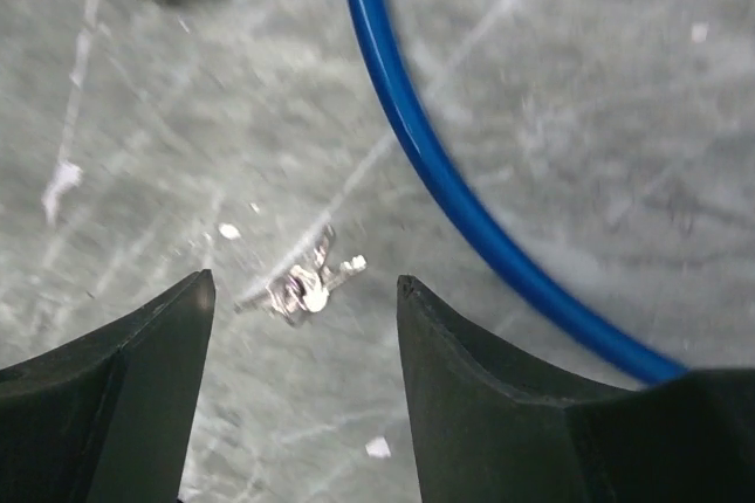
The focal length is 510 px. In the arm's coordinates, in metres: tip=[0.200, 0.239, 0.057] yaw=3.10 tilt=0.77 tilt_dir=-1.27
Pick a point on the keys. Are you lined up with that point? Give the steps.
Keys: pixel (308, 289)
Going straight down, the gripper lands at: (346, 250)
Gap right in the image ≈ -0.015 m
Gap up in the image ≈ -0.017 m
Image right, in the arm's axes = (cos(yaw), sin(yaw)) = (cos(3.10), sin(3.10)) = (-0.999, 0.042)
Image up, in the arm's axes = (-sin(yaw), cos(yaw)) = (-0.042, -0.999)
Move = gap right * image right + gap up * image up = -0.015 * (-0.999, 0.042) + (-0.017) * (-0.042, -0.999) = (0.016, 0.016) m
Goal = tip + move = (0.200, 0.239) + (0.016, 0.016) = (0.216, 0.255) m
Distance to move = sqrt(0.016^2 + 0.016^2) = 0.023 m
Lined up (within 0.02 m)? 0.023 >= 0.02, so no
